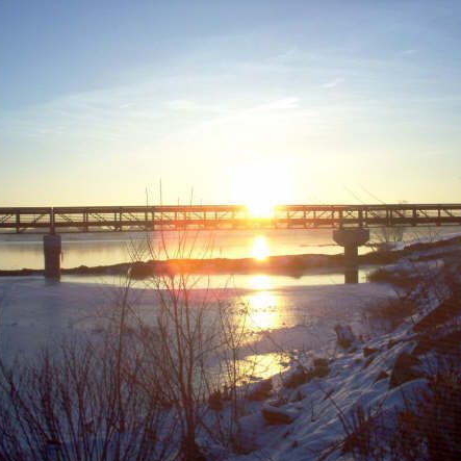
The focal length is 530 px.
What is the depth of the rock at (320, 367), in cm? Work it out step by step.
Edge pixels: (321, 358), (321, 377)
Physical span ≈ 29.8 cm
Span in the image = 377 - 358 = 19 px
Distance from the camera = focal length · physical span / span in the image = 530 · 29.8 / 19 = 831.3 cm
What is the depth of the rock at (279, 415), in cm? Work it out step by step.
Edge pixels: (261, 412), (293, 418)
Physical span ≈ 38.6 cm
Span in the image = √((293 - 261)² + (418 - 412)²) = 33 px
Distance from the camera = focal length · physical span / span in the image = 530 · 38.6 / 33 = 619.9 cm
